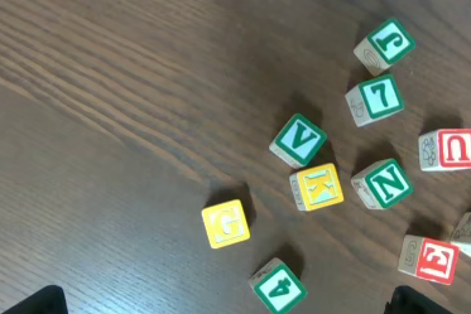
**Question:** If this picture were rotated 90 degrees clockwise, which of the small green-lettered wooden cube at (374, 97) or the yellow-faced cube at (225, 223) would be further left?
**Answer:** the yellow-faced cube

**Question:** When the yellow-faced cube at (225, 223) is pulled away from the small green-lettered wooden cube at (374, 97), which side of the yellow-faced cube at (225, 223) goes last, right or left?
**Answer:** right

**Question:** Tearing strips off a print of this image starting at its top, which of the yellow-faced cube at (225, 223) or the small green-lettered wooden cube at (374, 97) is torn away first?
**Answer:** the small green-lettered wooden cube

